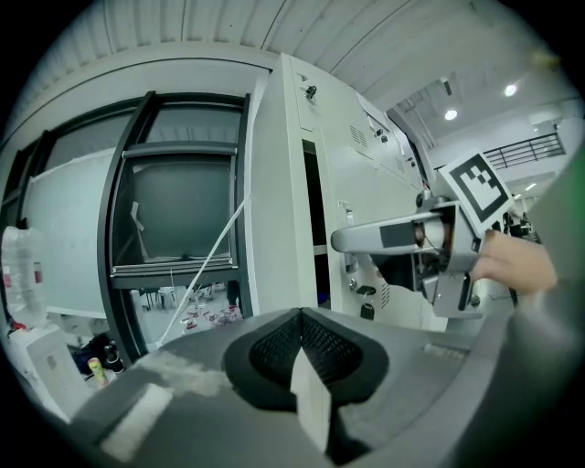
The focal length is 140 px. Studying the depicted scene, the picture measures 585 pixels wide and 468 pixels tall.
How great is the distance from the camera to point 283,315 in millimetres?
92

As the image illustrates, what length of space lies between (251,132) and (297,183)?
2.217 ft

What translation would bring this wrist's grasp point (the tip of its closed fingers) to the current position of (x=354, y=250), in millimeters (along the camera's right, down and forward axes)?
(47, -41, 16)

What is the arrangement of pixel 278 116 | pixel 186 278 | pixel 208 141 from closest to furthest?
pixel 278 116
pixel 186 278
pixel 208 141

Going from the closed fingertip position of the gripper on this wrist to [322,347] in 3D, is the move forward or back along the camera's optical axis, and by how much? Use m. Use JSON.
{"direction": "back", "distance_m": 0.032}

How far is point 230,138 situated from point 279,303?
125.7 centimetres

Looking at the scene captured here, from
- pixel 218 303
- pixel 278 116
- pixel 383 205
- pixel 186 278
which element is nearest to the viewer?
pixel 278 116

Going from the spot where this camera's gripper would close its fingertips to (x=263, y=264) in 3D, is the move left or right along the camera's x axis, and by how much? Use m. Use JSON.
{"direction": "left", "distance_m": 0.109}

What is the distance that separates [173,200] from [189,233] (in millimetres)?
257

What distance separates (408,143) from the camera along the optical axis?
650 millimetres

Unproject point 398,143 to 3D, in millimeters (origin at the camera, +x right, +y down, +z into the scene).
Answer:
(519, -480, 527)

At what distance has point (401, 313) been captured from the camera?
1.174 feet

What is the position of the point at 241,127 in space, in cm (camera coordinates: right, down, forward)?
(-43.8, -87.9, 88.1)

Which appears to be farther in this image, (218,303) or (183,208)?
(218,303)

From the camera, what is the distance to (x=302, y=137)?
0.234 meters

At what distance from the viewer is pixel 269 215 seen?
33.3cm

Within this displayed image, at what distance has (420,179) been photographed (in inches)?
25.30

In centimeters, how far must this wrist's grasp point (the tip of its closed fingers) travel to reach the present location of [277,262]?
18.5

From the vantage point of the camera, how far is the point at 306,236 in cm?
21.5

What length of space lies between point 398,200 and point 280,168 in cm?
40.8

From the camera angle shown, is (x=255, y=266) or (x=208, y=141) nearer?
(x=255, y=266)

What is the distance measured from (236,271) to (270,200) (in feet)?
2.054

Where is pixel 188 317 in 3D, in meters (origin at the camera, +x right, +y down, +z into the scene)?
(-1.011, 0.745, 0.989)

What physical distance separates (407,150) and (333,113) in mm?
636

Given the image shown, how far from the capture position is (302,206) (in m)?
0.217

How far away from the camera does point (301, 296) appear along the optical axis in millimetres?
201

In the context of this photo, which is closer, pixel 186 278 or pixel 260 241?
pixel 260 241
